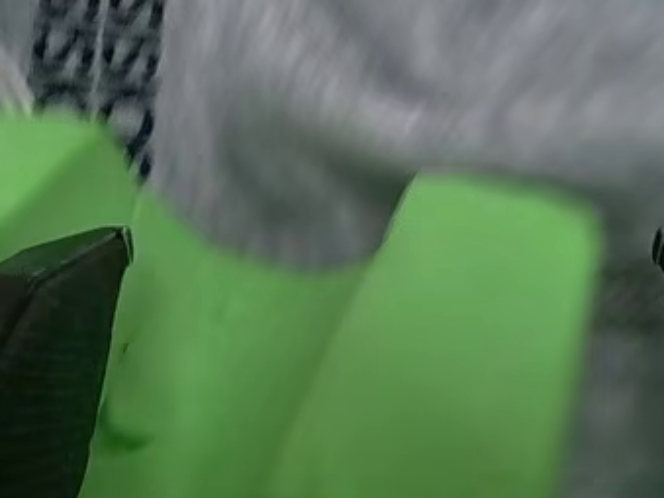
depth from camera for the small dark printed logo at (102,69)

roughly 14 centimeters

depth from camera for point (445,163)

roughly 11 centimeters

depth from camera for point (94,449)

roughly 10 centimeters

